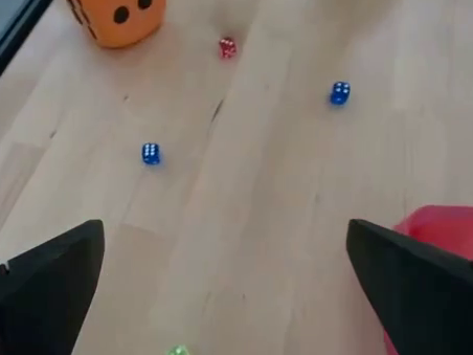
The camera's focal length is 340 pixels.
If the photo were cut along a vertical line running between the small blue die at pixel (150, 149) and the red die at pixel (226, 43), which piece would hold the small blue die at pixel (150, 149), the left or right one?
left
Turn this photo 90° to the right: does the small blue die at pixel (150, 149) end up above or below the red die at pixel (226, 43)?
above
